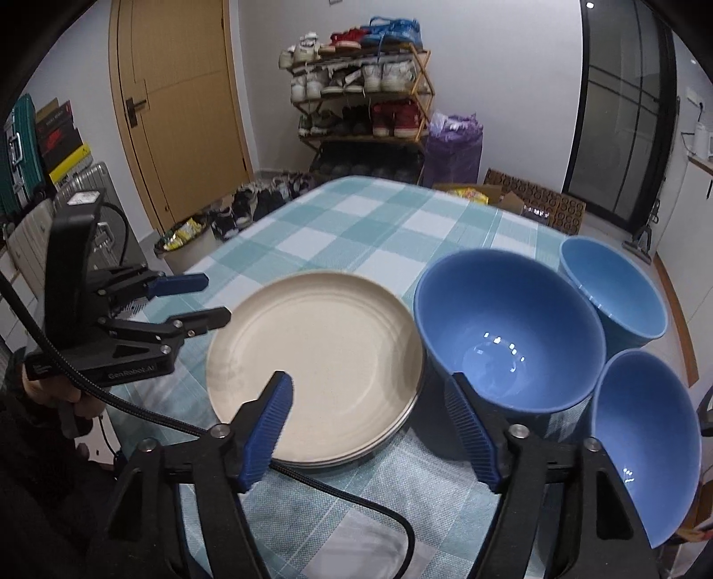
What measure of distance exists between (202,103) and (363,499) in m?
2.23

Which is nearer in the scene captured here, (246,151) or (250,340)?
(250,340)

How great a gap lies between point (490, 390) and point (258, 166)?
2.37 meters

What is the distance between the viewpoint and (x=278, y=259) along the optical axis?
0.39 metres

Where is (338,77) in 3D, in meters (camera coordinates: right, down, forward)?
(-0.141, -1.042, 0.898)

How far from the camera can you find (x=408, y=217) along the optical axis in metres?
0.46

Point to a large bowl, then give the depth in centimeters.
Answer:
(508,329), 25.6 centimeters

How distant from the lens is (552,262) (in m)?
0.37

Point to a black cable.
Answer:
(311, 480)

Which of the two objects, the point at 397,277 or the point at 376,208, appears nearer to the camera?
the point at 397,277

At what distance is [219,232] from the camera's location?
1.28 metres

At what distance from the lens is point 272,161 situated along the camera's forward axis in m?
1.84

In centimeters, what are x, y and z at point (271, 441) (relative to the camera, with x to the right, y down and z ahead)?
(-3.4, 4.7, 8.4)

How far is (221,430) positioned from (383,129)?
1213 mm

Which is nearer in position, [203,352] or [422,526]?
[422,526]

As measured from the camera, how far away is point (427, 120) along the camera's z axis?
0.95 m

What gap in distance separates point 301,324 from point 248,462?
0.739ft

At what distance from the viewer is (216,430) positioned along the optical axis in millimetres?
70

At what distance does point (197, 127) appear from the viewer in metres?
1.32
